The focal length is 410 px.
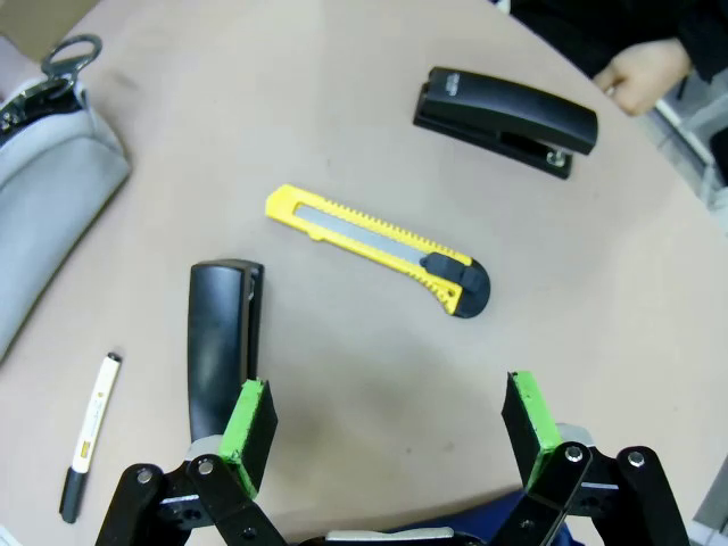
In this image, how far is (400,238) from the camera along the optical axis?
247 millimetres

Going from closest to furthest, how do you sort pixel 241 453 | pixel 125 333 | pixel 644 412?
1. pixel 241 453
2. pixel 125 333
3. pixel 644 412

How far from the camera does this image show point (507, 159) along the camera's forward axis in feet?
0.876

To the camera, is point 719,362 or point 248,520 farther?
point 719,362

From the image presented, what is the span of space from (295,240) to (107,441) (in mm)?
182

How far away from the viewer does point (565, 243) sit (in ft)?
0.871

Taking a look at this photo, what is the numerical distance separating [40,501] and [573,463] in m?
0.336

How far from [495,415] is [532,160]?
6.83 inches

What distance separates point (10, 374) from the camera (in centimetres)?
21.4

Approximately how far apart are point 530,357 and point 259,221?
193 millimetres

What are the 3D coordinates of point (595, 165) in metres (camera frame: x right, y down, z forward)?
(0.177, -0.089, 0.276)

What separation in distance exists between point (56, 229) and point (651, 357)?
1.388 feet

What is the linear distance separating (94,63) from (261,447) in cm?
30.8

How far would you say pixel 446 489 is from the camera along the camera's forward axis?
0.240 metres

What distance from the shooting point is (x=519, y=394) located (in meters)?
0.117

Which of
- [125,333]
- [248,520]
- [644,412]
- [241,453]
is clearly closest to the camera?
[248,520]

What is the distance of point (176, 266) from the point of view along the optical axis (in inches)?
9.32

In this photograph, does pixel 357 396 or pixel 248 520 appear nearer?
pixel 248 520

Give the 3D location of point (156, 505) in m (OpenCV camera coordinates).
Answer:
(-0.050, 0.054, 0.082)

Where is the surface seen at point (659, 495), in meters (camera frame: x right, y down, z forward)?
(0.066, 0.048, 0.067)

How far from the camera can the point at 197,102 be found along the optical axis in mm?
248

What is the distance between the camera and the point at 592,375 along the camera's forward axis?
258 millimetres
